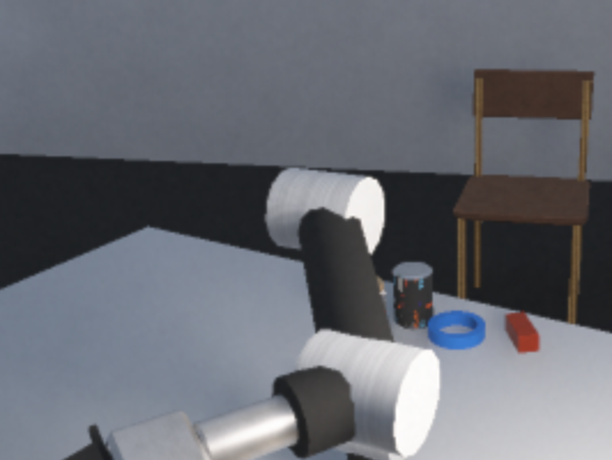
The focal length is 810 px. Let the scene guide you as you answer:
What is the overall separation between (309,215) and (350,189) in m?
0.049

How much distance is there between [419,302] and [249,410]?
0.892 meters

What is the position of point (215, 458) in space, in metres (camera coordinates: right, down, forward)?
(-0.065, 0.165, 0.591)

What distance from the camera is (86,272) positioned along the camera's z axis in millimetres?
1870

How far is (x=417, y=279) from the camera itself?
1.453 meters

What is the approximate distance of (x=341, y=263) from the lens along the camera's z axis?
29.29 inches

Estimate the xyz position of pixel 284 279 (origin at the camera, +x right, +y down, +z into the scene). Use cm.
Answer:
(-4.5, 10.7, 175.2)

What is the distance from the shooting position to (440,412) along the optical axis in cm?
123.6

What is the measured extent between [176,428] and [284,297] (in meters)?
1.072

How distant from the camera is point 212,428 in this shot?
598 mm

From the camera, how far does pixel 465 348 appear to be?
4.627 feet

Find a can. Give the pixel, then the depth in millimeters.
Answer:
(412, 295), 1465 millimeters

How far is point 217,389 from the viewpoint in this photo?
4.466 feet

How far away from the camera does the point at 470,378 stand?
1320 millimetres
